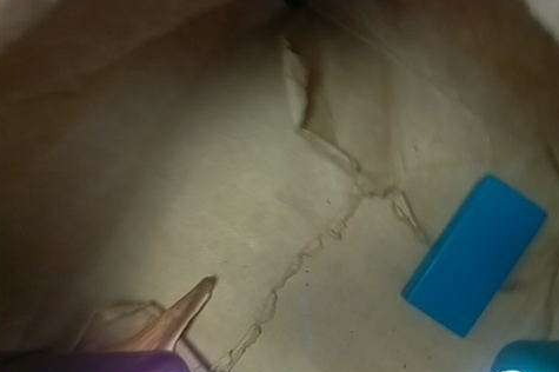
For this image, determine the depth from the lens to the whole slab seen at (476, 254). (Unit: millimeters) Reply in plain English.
Seen from the camera, the whole slab seen at (476, 254) lies at a depth of 152 mm.
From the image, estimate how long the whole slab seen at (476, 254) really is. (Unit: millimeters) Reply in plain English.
In the real world, the longest dimension of the whole slab seen at (476, 254) is about 60 mm.
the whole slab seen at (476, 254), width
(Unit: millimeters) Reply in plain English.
The whole slab seen at (476, 254) is roughly 30 mm across.
